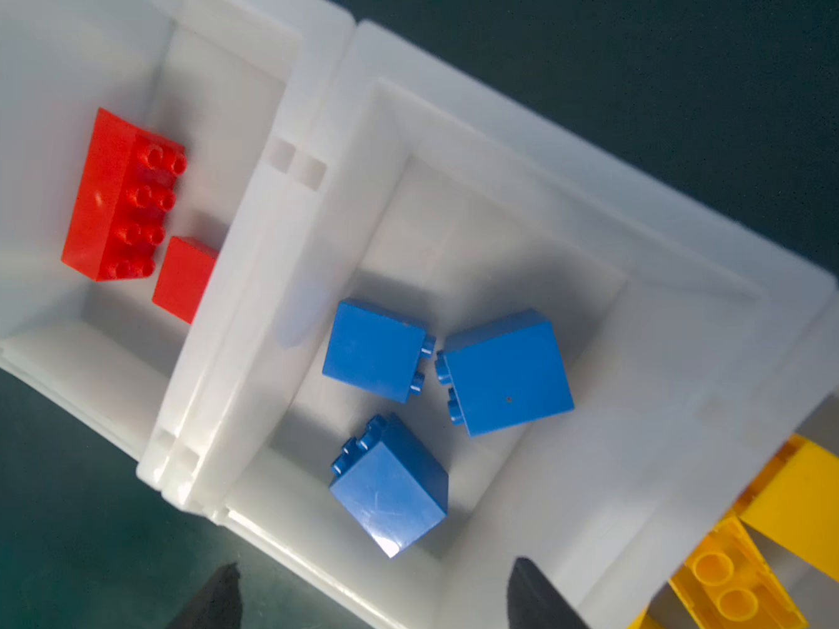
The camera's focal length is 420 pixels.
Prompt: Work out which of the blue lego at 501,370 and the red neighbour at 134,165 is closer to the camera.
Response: The blue lego.

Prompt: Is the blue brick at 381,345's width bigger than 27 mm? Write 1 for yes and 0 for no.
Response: 1

